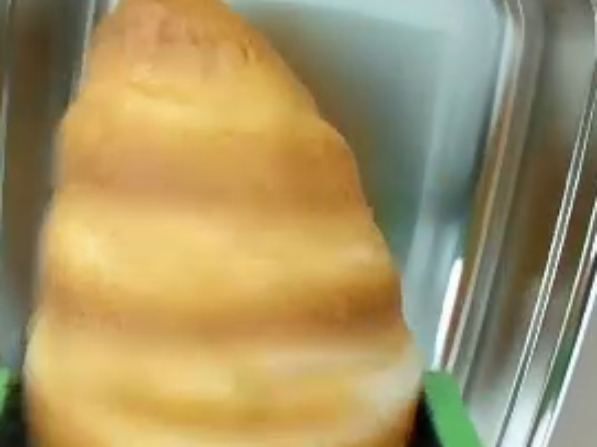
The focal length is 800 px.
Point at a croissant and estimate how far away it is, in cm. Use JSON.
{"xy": [221, 342], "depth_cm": 10.9}
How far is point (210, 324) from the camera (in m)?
0.109
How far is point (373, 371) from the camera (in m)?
0.114
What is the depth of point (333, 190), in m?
0.116
